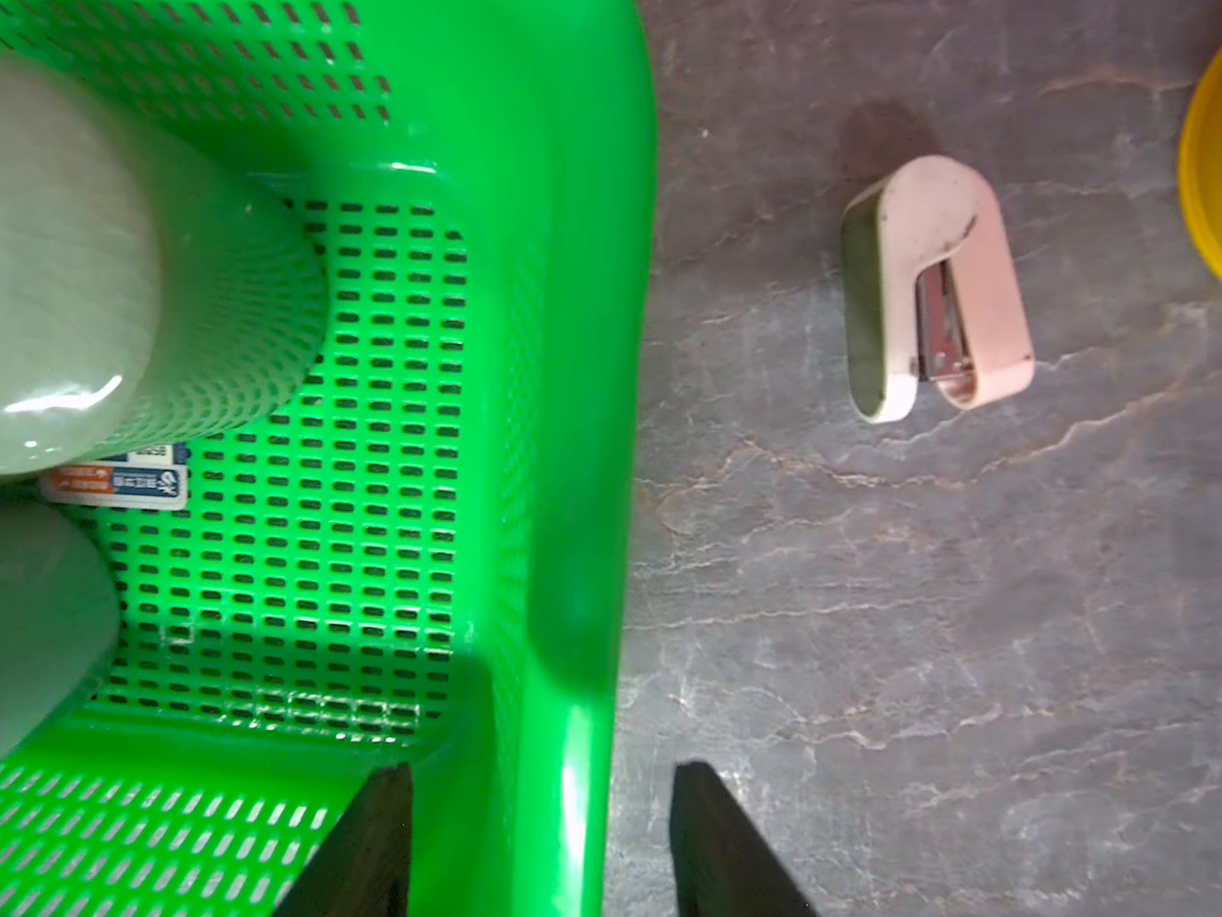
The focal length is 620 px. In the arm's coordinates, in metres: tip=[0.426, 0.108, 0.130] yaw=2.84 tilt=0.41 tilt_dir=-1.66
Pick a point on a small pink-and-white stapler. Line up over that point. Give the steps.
Small pink-and-white stapler: pixel (932, 293)
Going straight down, the gripper lands at: (545, 747)
Gap right in the image ≈ 0.102 m
Gap up in the image ≈ 0.087 m
Image right, in the arm's axes = (cos(yaw), sin(yaw)) = (cos(2.84), sin(2.84)) = (-0.955, 0.297)
Image up, in the arm's axes = (-sin(yaw), cos(yaw)) = (-0.297, -0.955)
Move = gap right × image right + gap up × image up = 0.102 × (-0.955, 0.297) + 0.087 × (-0.297, -0.955) = (-0.123, -0.053) m
Target = tip + move = (0.426, 0.108) + (-0.123, -0.053) = (0.303, 0.055) m
Length of the move = √((-0.123)² + (-0.053)²) = 0.134 m
Lined up already (within 0.02 m)? 0.134 ≥ 0.02, so no
